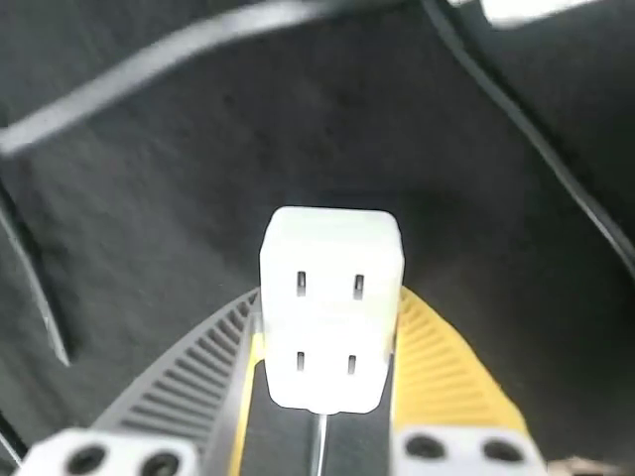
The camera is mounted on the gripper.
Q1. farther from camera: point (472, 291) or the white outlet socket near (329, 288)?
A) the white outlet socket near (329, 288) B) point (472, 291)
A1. B)

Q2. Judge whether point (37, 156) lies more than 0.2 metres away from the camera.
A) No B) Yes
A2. A)

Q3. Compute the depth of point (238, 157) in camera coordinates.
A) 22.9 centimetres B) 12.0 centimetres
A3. B)

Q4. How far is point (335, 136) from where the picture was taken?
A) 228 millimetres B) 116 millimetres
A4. B)

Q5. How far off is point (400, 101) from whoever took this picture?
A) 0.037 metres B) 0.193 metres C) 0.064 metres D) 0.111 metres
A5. D)

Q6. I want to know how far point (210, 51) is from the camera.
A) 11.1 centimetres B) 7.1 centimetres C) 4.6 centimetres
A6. A)

